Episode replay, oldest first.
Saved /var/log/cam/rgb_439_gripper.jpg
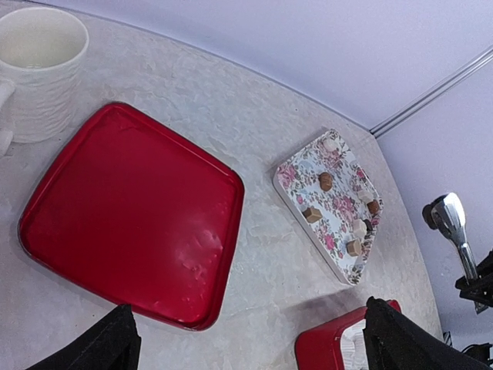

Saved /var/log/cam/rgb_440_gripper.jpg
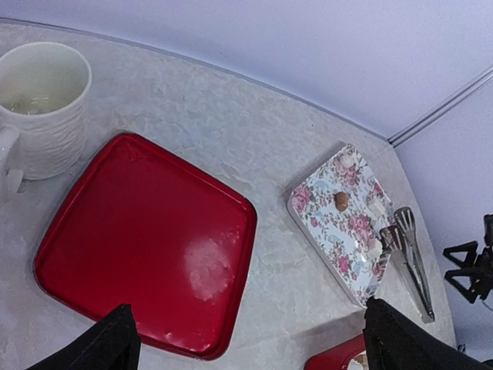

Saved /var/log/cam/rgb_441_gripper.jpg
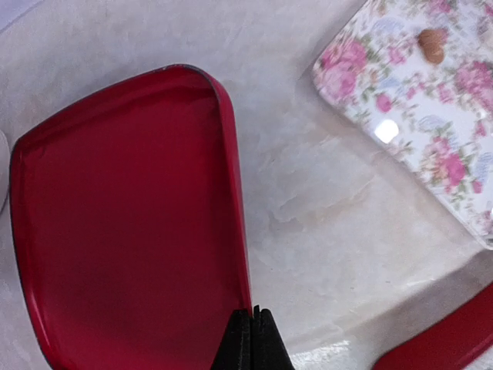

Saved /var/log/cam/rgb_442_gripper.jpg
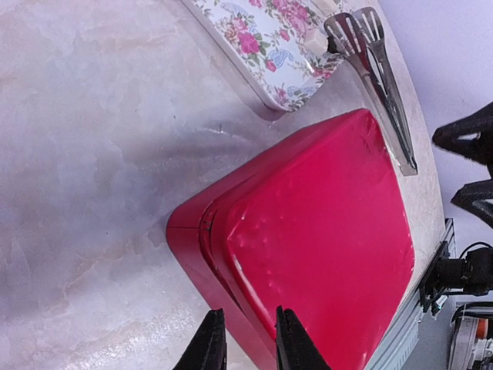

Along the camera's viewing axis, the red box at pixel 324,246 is 6.1 inches out.
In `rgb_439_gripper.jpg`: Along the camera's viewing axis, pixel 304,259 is 13.6 inches out.
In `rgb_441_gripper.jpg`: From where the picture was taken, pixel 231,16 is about 7.6 inches away.
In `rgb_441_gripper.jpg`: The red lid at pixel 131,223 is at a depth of 4.1 inches.
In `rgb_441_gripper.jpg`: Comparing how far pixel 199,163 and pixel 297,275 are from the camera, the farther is pixel 297,275.
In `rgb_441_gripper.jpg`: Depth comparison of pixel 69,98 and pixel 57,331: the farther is pixel 69,98.
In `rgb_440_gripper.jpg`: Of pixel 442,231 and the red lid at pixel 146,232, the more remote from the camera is pixel 442,231.
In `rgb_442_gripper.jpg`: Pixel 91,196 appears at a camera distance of 5.7 inches.
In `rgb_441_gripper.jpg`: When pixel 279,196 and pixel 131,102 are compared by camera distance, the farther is pixel 279,196.
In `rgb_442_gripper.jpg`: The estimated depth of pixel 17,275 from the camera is 4.4 inches.
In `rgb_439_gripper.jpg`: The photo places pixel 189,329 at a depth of 8.2 inches.
